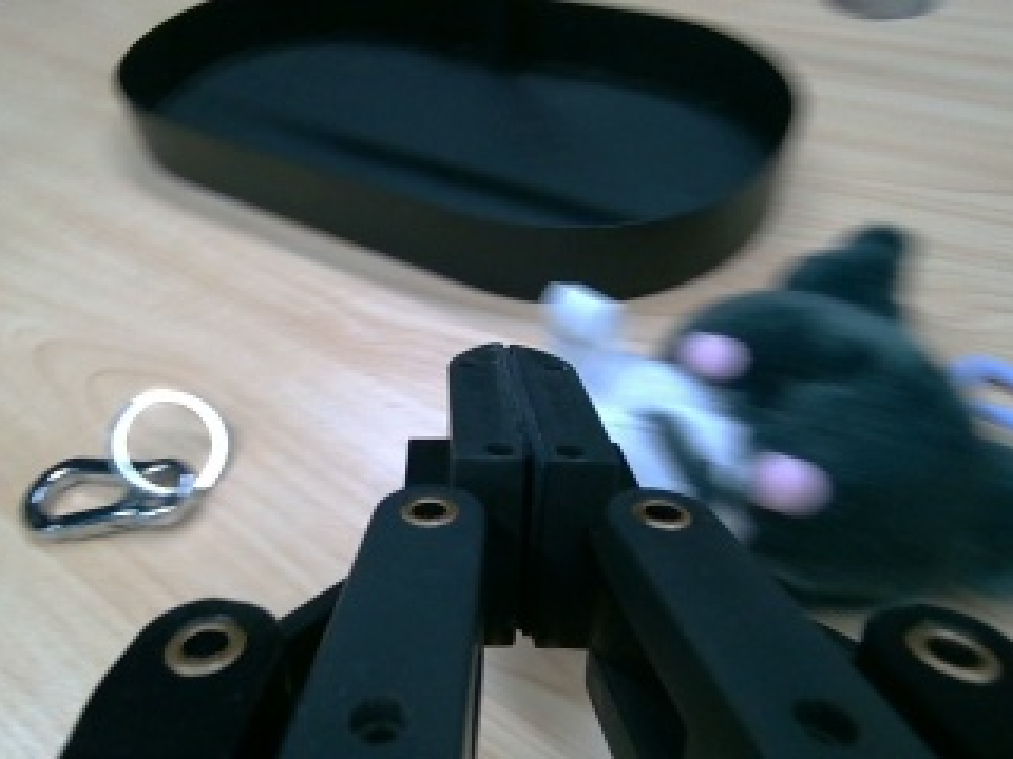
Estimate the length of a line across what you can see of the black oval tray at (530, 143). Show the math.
Real span ≈ 25.0 cm
Edges: (150, 148), (780, 148)
Span in pixels = 780 − 150 = 630 px
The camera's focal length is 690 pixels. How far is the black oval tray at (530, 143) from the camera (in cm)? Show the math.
Depth = focal length × real span / span in pixels = 690 × 25.0 / 630 = 27.4 cm
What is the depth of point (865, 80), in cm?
29.8
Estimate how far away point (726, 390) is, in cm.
13.1
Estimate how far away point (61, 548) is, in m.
0.178
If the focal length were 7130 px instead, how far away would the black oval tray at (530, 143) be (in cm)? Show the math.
Depth = focal length × real span / span in pixels = 7130 × 25.0 / 630 = 282.9 cm
